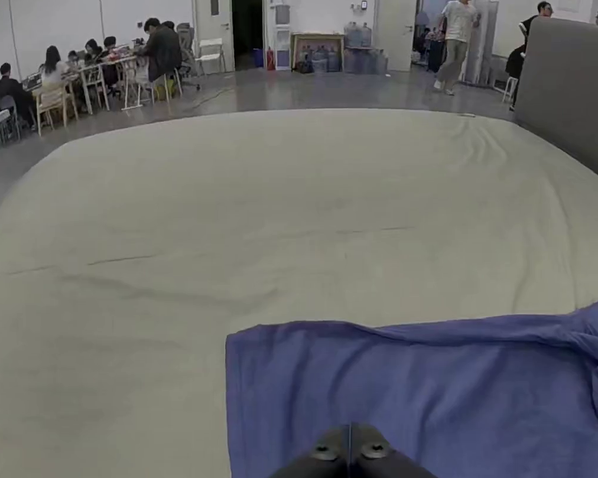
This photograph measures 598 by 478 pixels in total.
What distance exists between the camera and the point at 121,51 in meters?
4.062

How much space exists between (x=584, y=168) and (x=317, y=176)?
914 millimetres

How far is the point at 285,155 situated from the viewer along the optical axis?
846 millimetres

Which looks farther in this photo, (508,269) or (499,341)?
(508,269)

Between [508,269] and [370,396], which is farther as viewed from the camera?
[508,269]

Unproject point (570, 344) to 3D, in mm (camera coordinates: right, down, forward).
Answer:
(328, 122, 303)

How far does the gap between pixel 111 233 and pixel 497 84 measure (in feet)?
24.248

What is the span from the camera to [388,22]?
5.838 meters

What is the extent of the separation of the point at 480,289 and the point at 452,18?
5168 mm

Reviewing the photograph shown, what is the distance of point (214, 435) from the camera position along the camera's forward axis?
279mm

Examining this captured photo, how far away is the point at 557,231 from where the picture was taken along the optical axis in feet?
1.760

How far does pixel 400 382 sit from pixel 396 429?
5.4cm

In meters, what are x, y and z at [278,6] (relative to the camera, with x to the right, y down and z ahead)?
(-0.517, -4.418, 5.475)

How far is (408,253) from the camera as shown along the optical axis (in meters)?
0.494

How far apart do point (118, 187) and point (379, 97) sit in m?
3.975

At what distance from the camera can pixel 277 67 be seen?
20.167ft

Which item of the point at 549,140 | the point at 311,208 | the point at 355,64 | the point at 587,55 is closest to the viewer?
the point at 311,208

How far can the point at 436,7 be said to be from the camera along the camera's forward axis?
5846mm

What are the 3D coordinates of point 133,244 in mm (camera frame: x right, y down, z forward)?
(-292, 3, 555)

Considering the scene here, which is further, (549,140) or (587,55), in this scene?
(549,140)

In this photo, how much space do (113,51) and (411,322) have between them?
217.98 inches

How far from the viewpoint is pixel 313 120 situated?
112.8 cm

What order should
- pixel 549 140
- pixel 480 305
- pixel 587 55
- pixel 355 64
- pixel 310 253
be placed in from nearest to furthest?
pixel 480 305 → pixel 310 253 → pixel 587 55 → pixel 549 140 → pixel 355 64
